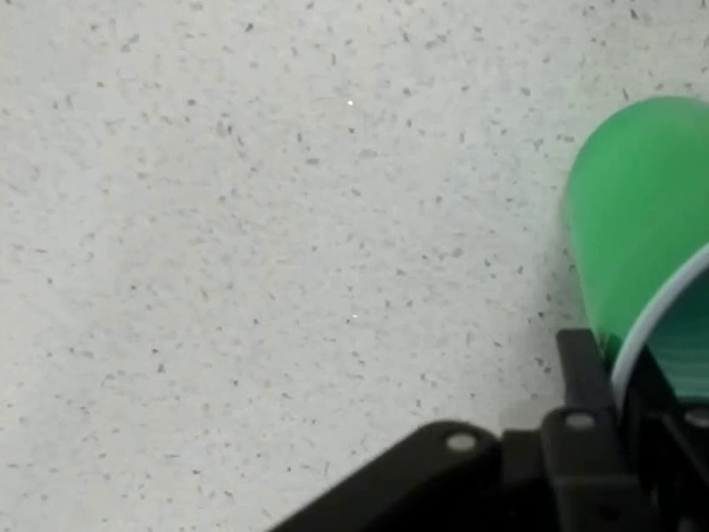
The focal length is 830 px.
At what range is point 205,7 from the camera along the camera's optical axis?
25.1 cm

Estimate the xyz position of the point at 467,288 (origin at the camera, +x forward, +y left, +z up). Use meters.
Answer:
(0.268, -0.037, -0.007)

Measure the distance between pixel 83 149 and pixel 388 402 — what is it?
0.13 meters

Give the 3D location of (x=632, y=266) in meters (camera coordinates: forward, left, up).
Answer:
(0.156, -0.054, 0.000)

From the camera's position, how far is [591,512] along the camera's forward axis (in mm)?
95

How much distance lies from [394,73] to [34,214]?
125 millimetres

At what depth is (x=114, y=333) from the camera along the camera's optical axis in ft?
0.96

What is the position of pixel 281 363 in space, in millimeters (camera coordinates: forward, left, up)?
(287, 24, -33)

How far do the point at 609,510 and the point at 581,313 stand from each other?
0.572ft

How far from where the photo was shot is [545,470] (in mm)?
114

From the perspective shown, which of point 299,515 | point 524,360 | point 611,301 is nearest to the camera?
point 299,515

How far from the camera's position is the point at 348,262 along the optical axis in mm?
271

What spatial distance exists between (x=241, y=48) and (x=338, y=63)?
2.9cm

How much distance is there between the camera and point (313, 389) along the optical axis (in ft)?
0.95

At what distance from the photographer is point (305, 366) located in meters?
0.29

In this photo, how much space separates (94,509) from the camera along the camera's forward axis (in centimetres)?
31.9

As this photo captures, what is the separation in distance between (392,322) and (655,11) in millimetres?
124

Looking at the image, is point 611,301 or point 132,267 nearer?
point 611,301

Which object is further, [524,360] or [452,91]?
[524,360]

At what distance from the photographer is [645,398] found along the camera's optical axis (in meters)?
0.14

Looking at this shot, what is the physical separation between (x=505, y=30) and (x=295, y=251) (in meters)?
0.09

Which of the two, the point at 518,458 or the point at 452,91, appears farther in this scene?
the point at 452,91

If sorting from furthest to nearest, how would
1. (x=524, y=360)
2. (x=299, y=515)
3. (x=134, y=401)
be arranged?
(x=134, y=401) > (x=524, y=360) > (x=299, y=515)
